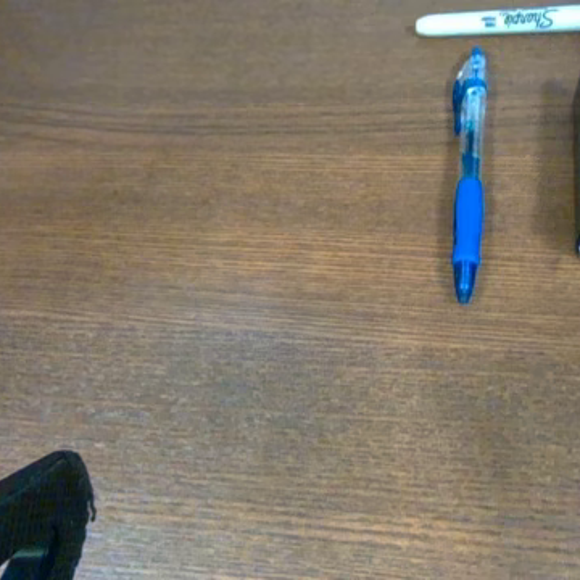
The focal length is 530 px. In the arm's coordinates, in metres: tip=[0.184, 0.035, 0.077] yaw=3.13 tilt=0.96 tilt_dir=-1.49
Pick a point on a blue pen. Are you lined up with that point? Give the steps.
Blue pen: pixel (469, 87)
Going straight down, the gripper lands at: (381, 521)
Error right in the picture: about 0.047 m
Error up in the picture: about 0.191 m
Picture right, in the arm's axes = (cos(yaw), sin(yaw)) = (cos(3.13), sin(3.13)) = (-1.000, 0.012)
Picture up, in the arm's axes = (-sin(yaw), cos(yaw)) = (-0.012, -1.000)
Move = error right * picture right + error up * picture up = 0.047 * (-1.000, 0.012) + 0.191 * (-0.012, -1.000) = (-0.049, -0.190) m
New position = tip + move = (0.184, 0.035) + (-0.049, -0.190) = (0.135, -0.155) m
Distance to move = sqrt((-0.049)^2 + (-0.190)^2) = 0.196 m
Lined up (within 0.02 m)? 0.196 >= 0.02, so no
